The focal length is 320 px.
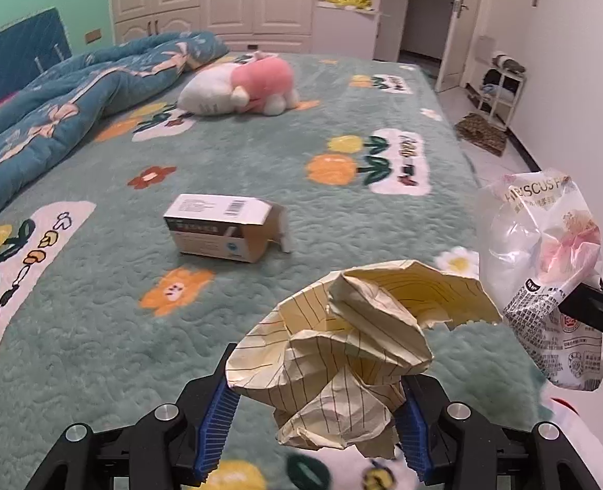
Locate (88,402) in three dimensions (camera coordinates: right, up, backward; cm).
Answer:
(-20.9, -14.5, -23.0)

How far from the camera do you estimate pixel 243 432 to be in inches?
8.98

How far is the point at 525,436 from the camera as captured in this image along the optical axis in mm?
58

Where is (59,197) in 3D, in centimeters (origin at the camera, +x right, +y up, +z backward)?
(-45.9, 10.3, -47.6)

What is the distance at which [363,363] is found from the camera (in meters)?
0.083

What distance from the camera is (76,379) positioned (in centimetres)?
24.5

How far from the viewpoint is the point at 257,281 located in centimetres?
34.4

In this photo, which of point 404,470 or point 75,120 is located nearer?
point 404,470

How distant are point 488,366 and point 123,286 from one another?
1.347 feet

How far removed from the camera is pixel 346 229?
1.315ft

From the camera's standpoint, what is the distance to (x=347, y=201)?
446 mm

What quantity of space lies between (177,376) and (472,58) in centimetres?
396.9

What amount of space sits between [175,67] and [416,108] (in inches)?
30.45

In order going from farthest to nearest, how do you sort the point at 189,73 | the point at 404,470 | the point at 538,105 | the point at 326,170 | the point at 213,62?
the point at 538,105, the point at 213,62, the point at 189,73, the point at 326,170, the point at 404,470

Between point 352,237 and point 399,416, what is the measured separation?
317mm

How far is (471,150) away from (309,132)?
1679 mm

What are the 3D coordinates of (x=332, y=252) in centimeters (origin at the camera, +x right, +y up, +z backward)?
(3.6, -0.9, -37.2)

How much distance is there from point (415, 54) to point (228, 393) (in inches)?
201.02

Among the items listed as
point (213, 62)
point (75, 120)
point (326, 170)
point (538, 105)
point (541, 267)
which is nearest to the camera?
point (541, 267)

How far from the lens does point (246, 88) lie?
0.635m

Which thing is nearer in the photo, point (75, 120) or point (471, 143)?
point (75, 120)

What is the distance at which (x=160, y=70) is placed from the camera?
844mm

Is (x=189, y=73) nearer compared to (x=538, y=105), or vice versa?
(x=189, y=73)
